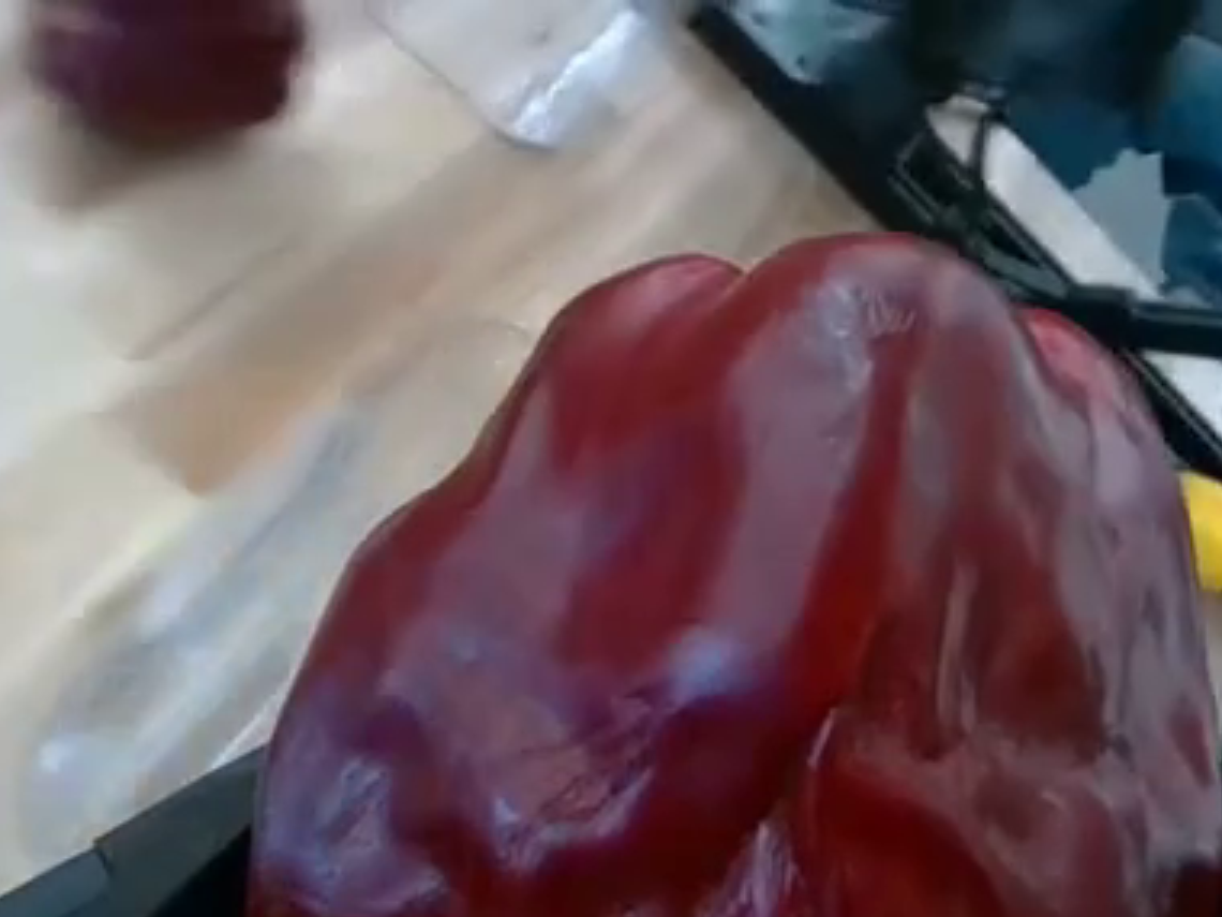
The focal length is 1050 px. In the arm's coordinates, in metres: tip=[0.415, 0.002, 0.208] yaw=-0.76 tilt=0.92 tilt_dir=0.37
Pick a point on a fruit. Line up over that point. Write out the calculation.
Fruit: pixel (763, 709)
Going straight down, the gripper lands at: (701, 769)
Gap right in the image ≈ -0.022 m (as if seen from straight overhead; perspective puts the point's pixel right of the landing spot)
Gap up in the image ≈ -0.009 m (as if seen from straight overhead; perspective puts the point's pixel above the landing spot)
Image right, in the arm's axes = (cos(yaw), sin(yaw)) = (cos(-0.76), sin(-0.76)) = (0.725, -0.689)
Image up, in the arm's axes = (-sin(yaw), cos(yaw)) = (0.689, 0.725)
Move = gap right · image right + gap up · image up = -0.022 · (0.725, -0.689) + (-0.009) · (0.689, 0.725) = (-0.022, 0.009) m
Target = tip + move = (0.415, 0.002) + (-0.022, 0.009) = (0.393, 0.011) m
Distance to move = √((-0.022)² + 0.009²) = 0.024 m
Lined up to begin with (within 0.02 m)? 0.024 ≥ 0.02, so no
